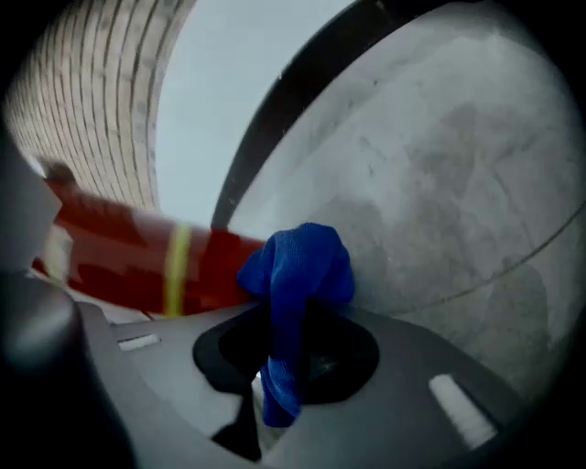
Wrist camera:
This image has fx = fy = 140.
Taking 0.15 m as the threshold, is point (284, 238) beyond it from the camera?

No

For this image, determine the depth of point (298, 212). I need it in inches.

8.4 in

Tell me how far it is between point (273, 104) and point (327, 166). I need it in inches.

8.8 in

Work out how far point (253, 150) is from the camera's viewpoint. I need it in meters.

0.342 m

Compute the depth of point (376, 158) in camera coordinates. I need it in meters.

0.119 m

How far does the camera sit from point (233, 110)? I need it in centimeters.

24.8 cm

